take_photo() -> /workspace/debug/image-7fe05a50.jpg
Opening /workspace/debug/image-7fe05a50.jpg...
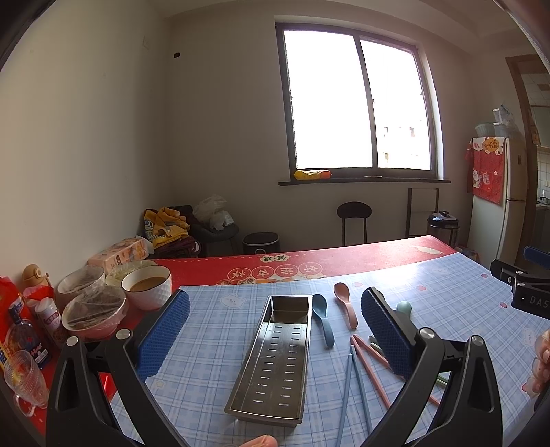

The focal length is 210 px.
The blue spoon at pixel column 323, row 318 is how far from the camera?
38.6 centimeters.
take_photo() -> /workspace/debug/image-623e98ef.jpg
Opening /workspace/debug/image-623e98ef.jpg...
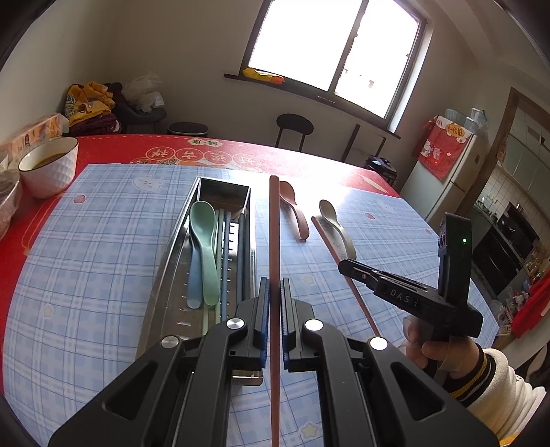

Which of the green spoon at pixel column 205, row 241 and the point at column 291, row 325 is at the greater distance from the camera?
The green spoon at pixel column 205, row 241.
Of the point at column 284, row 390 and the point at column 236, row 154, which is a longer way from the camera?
The point at column 236, row 154.
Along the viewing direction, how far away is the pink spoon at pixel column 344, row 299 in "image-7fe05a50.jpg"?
45.0 centimeters.
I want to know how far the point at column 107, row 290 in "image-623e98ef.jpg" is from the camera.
17.1 centimeters.
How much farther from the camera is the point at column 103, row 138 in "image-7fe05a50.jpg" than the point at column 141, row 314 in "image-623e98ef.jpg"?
48.7 centimeters.
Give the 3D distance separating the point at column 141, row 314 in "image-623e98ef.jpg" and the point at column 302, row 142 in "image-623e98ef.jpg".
135.4 centimeters.
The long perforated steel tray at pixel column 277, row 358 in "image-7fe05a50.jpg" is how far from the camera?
31.9 centimeters.
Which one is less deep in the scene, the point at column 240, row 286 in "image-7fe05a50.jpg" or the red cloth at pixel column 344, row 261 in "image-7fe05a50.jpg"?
The point at column 240, row 286 in "image-7fe05a50.jpg".
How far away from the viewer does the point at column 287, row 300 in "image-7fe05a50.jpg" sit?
44.0 centimeters.
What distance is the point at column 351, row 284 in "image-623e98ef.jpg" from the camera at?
26.8 centimeters.
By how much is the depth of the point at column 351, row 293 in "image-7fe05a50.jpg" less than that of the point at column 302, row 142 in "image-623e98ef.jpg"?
82.6 centimeters.
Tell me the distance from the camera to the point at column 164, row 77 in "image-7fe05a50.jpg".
113.5 centimeters.
